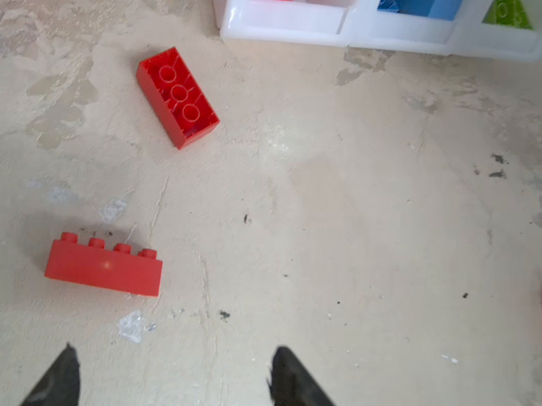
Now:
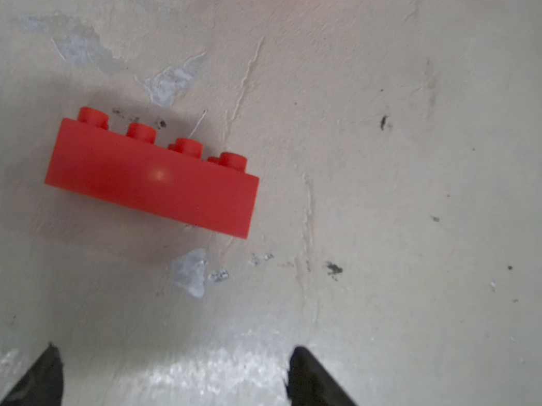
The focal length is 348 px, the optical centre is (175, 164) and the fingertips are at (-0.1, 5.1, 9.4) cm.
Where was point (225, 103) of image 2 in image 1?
[147, 217]
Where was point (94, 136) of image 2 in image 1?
[70, 247]
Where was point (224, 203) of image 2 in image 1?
[146, 278]
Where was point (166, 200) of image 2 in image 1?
[112, 279]
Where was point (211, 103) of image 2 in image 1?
[139, 218]
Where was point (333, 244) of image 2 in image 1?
[222, 298]
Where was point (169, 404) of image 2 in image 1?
out of view
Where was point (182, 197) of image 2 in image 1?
[121, 277]
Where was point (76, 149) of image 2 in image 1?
[60, 256]
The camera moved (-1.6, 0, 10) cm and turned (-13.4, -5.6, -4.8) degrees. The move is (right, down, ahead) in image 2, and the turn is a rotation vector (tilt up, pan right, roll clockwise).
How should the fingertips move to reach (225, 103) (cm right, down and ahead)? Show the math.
Same point in image 1: (147, 217)
Lens distortion: small
With the camera's turn undone = (147, 217) rotated by (13.4, 5.6, 4.8) degrees = (180, 134)
Disparity in x = 180 - 225 = -45 px
Pixels from centre = 180 - 175 = 5 px
Depth = (focal length × move right - pixels from centre × move ahead) / disparity = (348 × (-1.6) - 5 × 10) / (-45) = (-556.8 - 50) / (-45) = -606.8 / (-45) = 13.5 cm
Right of the camera ≈ 2.0 cm
Down from the camera ≈ -2.2 cm
Offset = (right, down, depth) - fingertips = (2.0, -2.2, 13.5) - (-0.1, 5.1, 9.4) = (2.1, -7.3, 4.1) cm
Between the fingers? no
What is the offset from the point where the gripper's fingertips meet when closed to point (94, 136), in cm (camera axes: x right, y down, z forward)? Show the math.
Same point in image 1: (70, 247)
Lens distortion: small, but non-square pixels can throw off triangulation
Estimated depth ≈ 10.2 cm
Right of the camera = (x - centre x) × depth / focal length = (94 - 175) × 10.2 / 348 = -2.4 cm
Down from the camera = (y - centre y) × depth / focal length = (136 - 164) × 10.2 / 348 = -0.8 cm
Offset = (right, down, depth) - fingertips = (-2.4, -0.8, 10.2) - (-0.1, 5.1, 9.4) = (-2.3, -5.9, 0.8) cm
Between the fingers? no
